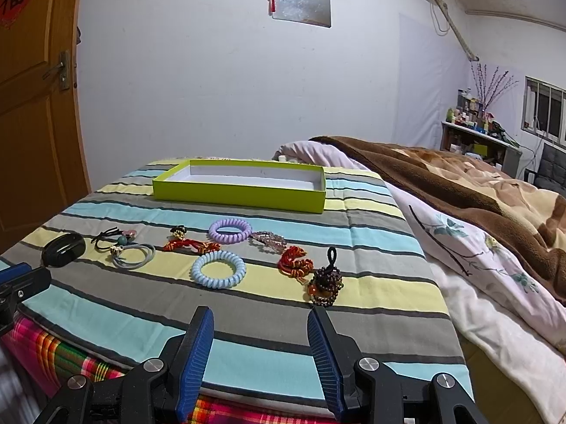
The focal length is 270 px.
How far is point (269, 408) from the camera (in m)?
0.140
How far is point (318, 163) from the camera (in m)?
0.764
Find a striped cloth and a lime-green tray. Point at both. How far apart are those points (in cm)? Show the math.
Striped cloth: at (117, 315), depth ≈ 20.1 cm
Lime-green tray: at (213, 187), depth ≈ 38.8 cm
Difference in the image plane ≈ 15.7 cm
Depth difference = 38.8 - 20.1 = 18.7 cm
Straight-line distance = sqrt(difference in the image plane^2 + depth difference^2) = sqrt(15.7^2 + 18.7^2) = 24.4 cm
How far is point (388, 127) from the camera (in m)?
1.677
